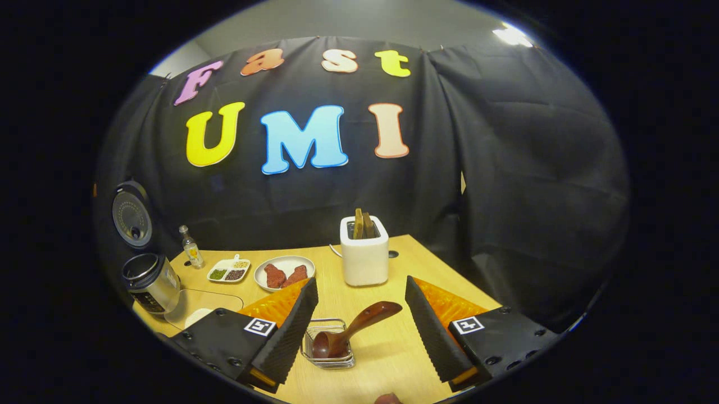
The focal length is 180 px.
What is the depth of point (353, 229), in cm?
50.8
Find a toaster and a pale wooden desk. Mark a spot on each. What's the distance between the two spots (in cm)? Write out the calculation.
Toaster: pixel (364, 257), depth ≈ 43.5 cm
Pale wooden desk: pixel (449, 270), depth ≈ 47.6 cm
Gap across the image ≈ 27.7 cm
Depth gap = 47.6 - 43.5 = 4.1 cm
Straight-line distance = √(gap across the image² + depth gap²) = √(27.7² + 4.1²) = 28.0 cm
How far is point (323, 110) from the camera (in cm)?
67.0
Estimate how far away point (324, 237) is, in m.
0.81
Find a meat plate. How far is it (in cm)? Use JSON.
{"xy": [283, 274], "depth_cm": 50.2}
